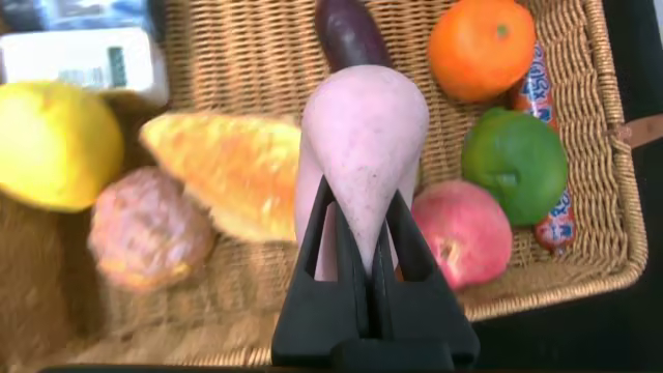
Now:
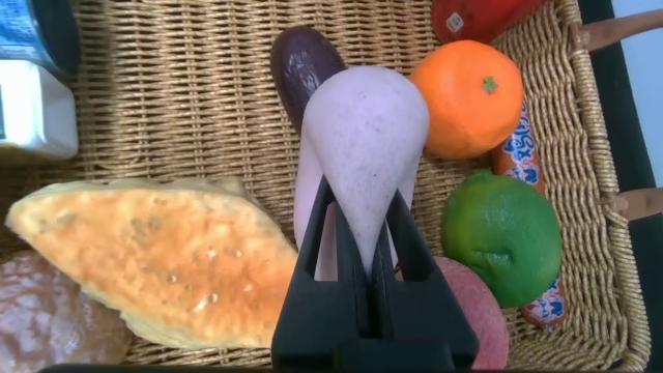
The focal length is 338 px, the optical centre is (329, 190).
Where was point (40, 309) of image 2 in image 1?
[161, 201]
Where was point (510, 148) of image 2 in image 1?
[526, 91]
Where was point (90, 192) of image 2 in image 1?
[191, 117]
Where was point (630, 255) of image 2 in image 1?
[632, 177]
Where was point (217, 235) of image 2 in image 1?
[277, 154]
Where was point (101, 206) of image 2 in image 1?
[198, 128]
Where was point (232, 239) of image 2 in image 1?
[289, 157]
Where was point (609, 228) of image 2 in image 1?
[614, 155]
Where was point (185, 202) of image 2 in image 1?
[254, 128]
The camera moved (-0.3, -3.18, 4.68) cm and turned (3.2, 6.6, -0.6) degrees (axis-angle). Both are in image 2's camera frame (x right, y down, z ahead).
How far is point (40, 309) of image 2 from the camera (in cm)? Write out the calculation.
In image 1: (161, 201)
Lens distortion: small
Without the rotation = (161, 201) rotated by (-3.2, -6.6, 0.6) degrees = (108, 219)
Disparity in y = 219 - 309 = -90 px
Pixels from centre = 219 - 190 = 29 px
Depth = (focal length × move down - pixels from centre × move ahead) / disparity = (338 × (-3.18) - 29 × 4.68) / (-90) = (-1074.84 - 135.72) / (-90) = -1210.56 / (-90) = 13.5 cm
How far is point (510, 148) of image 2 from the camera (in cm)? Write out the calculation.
In image 1: (526, 91)
Lens distortion: small
Without the rotation = (526, 91) rotated by (-3.2, -6.6, 0.6) degrees = (475, 118)
Disparity in x = 475 - 510 = -35 px
Pixels from centre = 475 - 329 = 146 px
Depth = (focal length × move right - pixels from centre × move ahead) / disparity = (338 × (-0.3) - 146 × 4.68) / (-35) = (-101.4 - 683.28) / (-35) = -784.68 / (-35) = 22.4 cm
